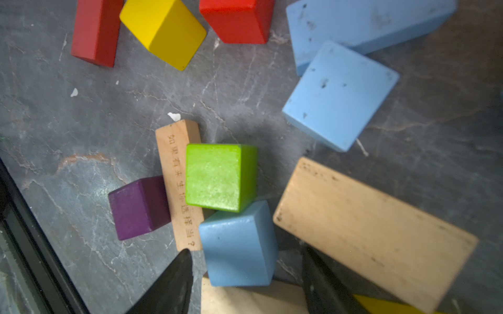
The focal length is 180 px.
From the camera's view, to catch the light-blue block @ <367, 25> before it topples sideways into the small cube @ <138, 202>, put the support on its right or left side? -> left
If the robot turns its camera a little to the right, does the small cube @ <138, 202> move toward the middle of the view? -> no
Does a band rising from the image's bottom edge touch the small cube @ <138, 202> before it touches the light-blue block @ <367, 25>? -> yes
